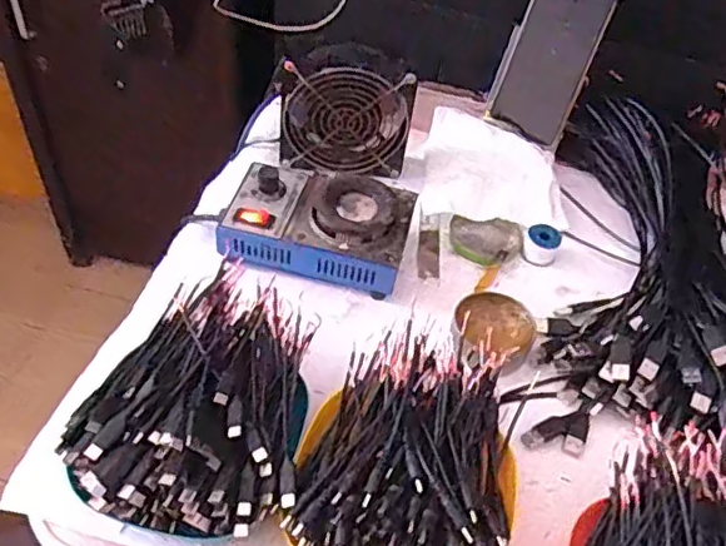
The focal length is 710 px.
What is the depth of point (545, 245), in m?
0.620
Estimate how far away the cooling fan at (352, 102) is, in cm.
66.2
